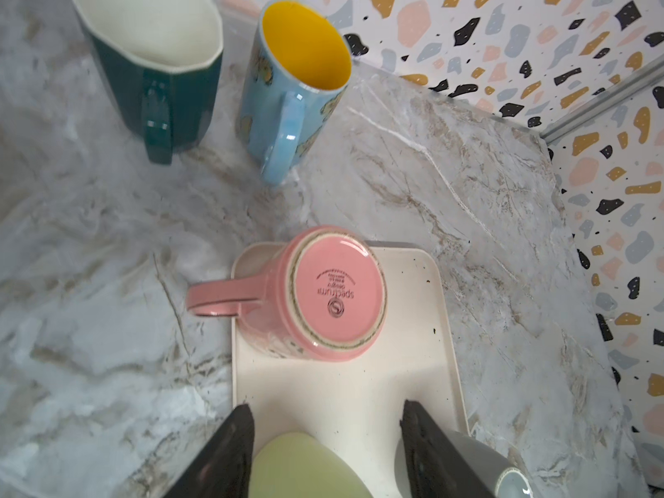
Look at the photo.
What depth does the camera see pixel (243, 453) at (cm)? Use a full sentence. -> The distance between the lens and pixel (243, 453) is 7.9cm.
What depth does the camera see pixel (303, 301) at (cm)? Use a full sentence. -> The distance between the lens and pixel (303, 301) is 16.9cm.
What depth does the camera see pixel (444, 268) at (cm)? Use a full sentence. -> The distance between the lens and pixel (444, 268) is 40.8cm.
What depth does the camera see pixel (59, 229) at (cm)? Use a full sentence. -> The distance between the lens and pixel (59, 229) is 22.2cm.
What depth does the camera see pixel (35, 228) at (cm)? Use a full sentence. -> The distance between the lens and pixel (35, 228) is 21.5cm.
